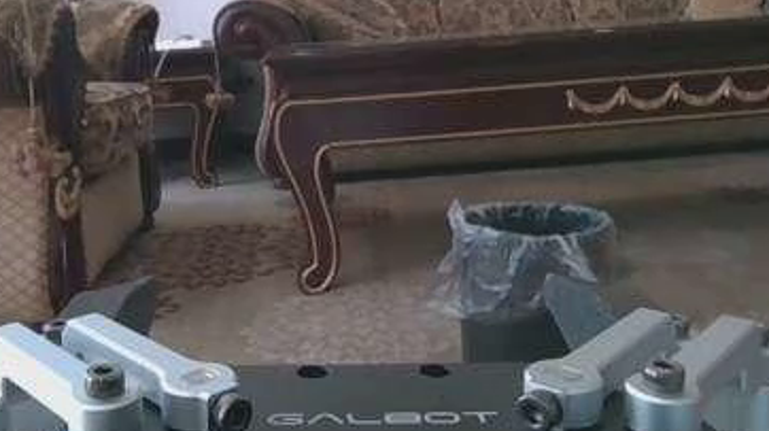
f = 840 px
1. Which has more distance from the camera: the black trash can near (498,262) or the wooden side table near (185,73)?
wooden side table
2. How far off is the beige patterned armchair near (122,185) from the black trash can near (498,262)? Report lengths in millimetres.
1197
